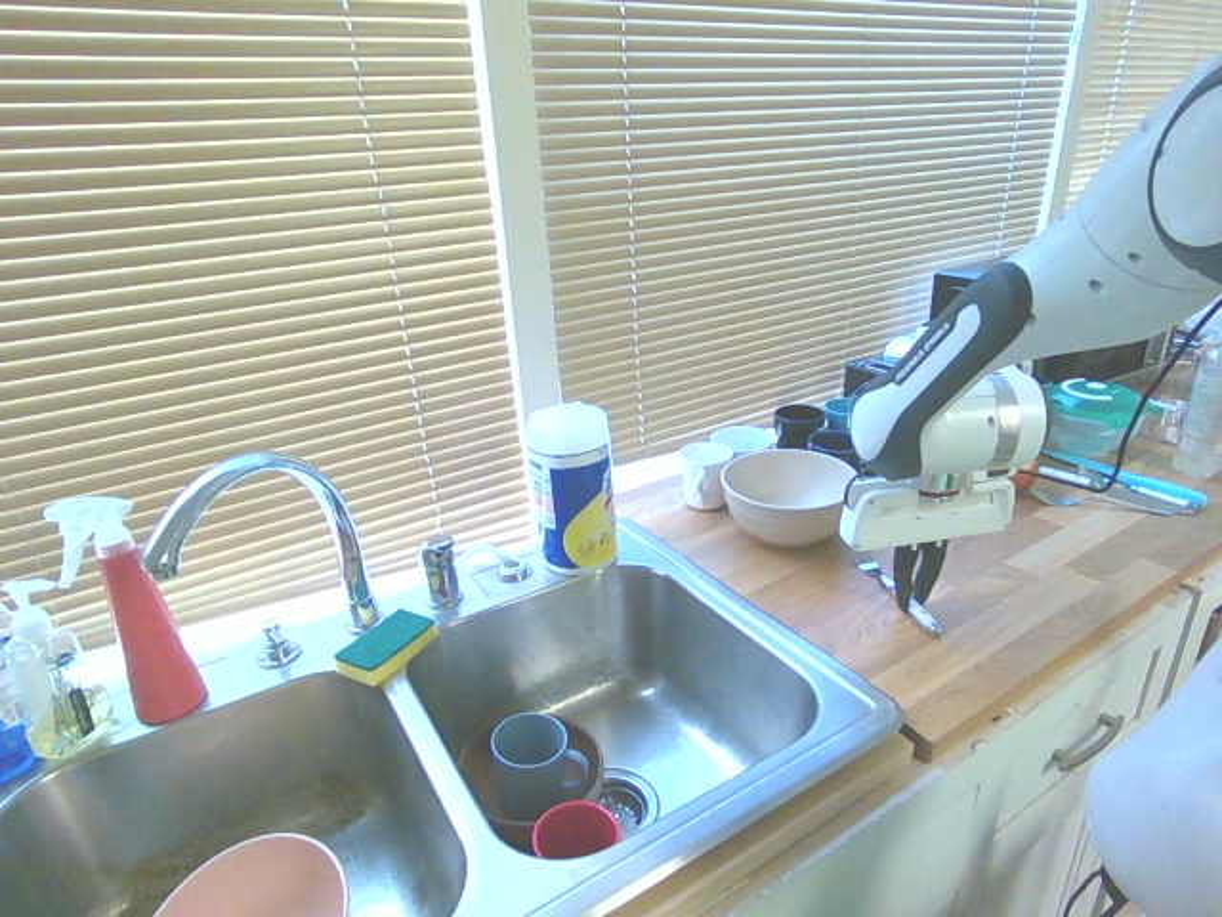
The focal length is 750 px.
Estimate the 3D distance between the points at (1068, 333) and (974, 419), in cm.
15.8
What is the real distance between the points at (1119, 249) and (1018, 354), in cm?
10.2
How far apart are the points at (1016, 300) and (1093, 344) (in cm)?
6.3
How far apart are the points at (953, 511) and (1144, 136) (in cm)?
47.9
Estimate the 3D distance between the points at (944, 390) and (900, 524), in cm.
27.3
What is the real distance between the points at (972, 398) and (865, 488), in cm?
17.6
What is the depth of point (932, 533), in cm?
85.1
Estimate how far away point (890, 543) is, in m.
0.85
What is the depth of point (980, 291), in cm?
55.5
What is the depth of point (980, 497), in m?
0.85
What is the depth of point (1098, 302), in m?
0.50
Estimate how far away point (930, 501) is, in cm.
82.0
